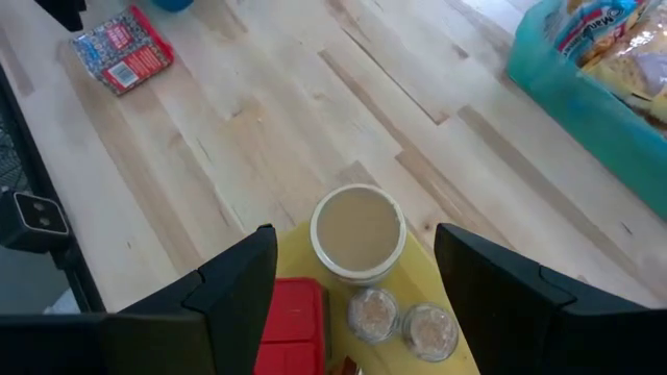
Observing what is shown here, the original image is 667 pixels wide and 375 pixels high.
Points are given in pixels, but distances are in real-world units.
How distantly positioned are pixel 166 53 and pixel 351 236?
323 millimetres

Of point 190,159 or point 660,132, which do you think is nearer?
point 660,132

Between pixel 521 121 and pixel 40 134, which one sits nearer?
pixel 521 121

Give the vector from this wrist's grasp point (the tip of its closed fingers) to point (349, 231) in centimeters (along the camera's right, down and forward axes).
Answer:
(0.1, 0.9, 9.7)

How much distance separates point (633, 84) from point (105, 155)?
1.649 ft

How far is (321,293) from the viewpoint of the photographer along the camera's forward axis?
0.741 feet

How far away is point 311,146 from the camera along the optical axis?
351mm

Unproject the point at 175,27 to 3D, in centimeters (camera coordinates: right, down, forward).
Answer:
(-19.5, -19.8, 42.1)

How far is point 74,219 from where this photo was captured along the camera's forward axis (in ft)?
1.13

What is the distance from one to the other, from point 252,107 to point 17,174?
26.4 centimetres

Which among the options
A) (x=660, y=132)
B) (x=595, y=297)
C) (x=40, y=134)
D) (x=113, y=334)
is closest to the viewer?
(x=113, y=334)

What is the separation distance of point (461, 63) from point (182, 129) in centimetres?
31.3

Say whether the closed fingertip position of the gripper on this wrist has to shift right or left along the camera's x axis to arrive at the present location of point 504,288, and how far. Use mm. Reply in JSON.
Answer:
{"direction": "right", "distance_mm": 29}

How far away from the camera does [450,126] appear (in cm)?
34.7

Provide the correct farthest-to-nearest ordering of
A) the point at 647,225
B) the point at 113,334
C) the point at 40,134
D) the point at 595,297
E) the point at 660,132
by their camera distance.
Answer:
the point at 40,134
the point at 647,225
the point at 660,132
the point at 595,297
the point at 113,334

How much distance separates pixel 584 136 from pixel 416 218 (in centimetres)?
18.0

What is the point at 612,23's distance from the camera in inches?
10.24

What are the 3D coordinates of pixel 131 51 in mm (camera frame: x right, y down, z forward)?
(-211, -142, 355)

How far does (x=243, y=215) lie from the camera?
0.33 m

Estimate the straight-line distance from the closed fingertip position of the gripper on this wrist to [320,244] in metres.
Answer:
0.10

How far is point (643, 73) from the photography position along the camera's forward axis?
0.27m

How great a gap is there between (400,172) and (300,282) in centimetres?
16.0

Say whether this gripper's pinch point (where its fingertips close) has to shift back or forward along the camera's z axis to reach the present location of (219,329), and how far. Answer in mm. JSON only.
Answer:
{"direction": "back", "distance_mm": 45}

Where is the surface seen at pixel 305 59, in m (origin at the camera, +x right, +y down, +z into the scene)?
(-0.029, -0.144, 0.389)

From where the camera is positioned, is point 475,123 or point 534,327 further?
point 475,123

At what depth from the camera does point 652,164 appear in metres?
0.28

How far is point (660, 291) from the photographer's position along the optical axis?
281 millimetres
